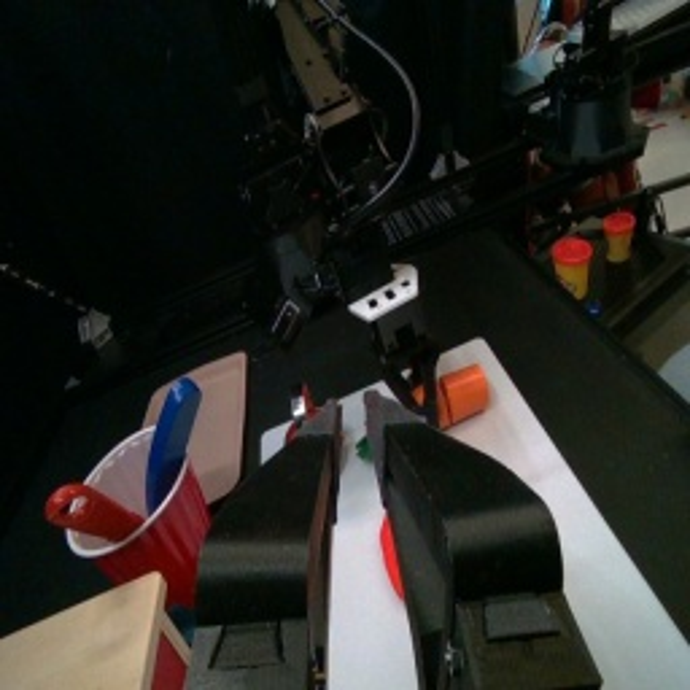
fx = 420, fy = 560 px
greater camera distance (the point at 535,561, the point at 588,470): the point at 588,470
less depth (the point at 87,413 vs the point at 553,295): the point at 553,295
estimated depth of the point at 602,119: 0.581 metres
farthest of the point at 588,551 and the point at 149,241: the point at 149,241
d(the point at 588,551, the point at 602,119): 0.490 metres
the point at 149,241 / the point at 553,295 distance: 0.646 metres
